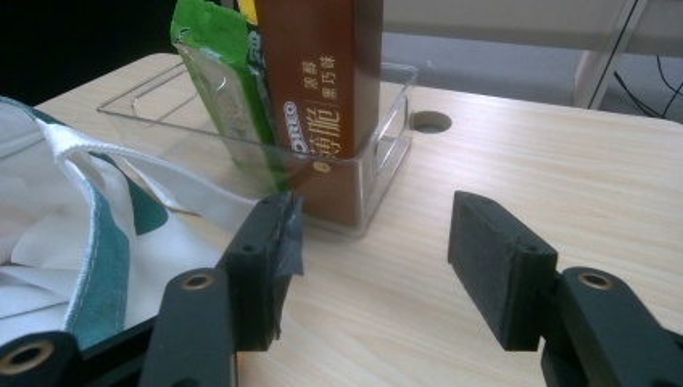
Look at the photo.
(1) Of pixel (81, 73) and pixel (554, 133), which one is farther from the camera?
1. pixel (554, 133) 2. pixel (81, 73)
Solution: 2. pixel (81, 73)
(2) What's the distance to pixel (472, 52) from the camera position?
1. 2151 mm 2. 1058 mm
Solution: 1. 2151 mm
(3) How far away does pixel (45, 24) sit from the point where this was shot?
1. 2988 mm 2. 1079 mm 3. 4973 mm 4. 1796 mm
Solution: 2. 1079 mm
